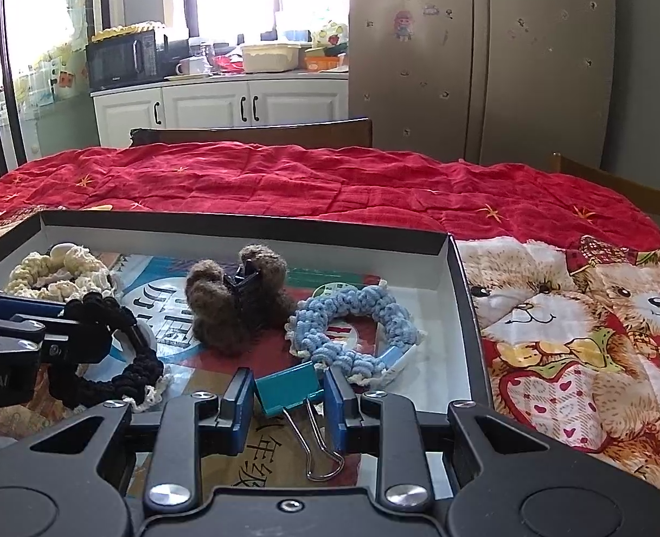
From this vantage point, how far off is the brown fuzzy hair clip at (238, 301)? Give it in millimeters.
178 millimeters
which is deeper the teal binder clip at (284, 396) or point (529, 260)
Point (529, 260)
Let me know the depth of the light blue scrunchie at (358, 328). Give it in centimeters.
21 centimeters
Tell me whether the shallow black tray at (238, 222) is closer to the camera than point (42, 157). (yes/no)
Yes
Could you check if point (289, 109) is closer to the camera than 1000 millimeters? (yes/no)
No
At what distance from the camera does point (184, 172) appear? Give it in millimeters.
428 millimeters
